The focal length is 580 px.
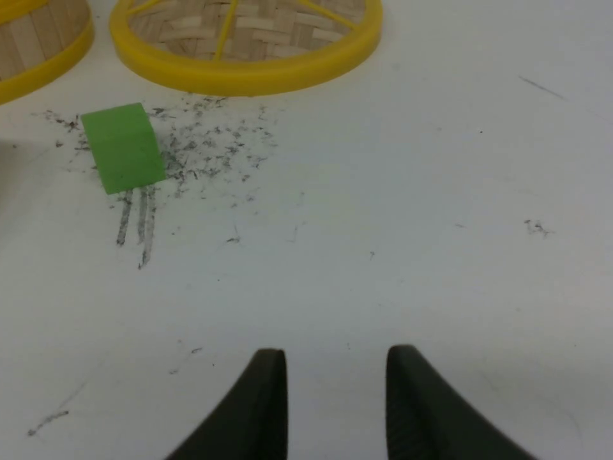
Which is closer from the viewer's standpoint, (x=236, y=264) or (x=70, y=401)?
(x=70, y=401)

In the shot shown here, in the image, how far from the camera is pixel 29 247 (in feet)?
1.009

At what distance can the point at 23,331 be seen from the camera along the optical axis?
267mm

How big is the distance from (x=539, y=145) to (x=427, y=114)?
0.075 meters

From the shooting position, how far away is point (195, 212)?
32.5cm

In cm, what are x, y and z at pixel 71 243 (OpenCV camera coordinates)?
(-12.5, 0.7, 30.9)

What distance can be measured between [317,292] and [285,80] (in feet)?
0.635

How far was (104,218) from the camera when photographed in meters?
0.323

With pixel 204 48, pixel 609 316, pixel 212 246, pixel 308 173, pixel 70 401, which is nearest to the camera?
pixel 70 401

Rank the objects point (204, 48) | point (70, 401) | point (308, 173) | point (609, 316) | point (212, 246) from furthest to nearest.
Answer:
point (204, 48)
point (308, 173)
point (212, 246)
point (609, 316)
point (70, 401)

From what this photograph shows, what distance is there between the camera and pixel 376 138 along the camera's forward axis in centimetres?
37.6

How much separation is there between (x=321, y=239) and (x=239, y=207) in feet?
0.175

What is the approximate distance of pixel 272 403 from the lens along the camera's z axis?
0.306ft

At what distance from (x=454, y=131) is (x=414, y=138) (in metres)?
0.029

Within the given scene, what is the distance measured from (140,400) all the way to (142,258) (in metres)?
0.084

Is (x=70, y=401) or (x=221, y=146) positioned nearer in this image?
(x=70, y=401)

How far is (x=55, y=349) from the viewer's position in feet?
0.849

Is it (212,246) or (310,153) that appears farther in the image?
(310,153)

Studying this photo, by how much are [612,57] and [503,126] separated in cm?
14.0

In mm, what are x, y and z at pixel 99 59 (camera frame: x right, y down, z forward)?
(-164, -135, 464)

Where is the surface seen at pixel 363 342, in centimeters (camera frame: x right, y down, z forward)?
(2.5, 5.0, 25.9)

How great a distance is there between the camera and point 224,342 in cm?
26.0

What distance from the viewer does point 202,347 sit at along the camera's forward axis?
0.258 meters
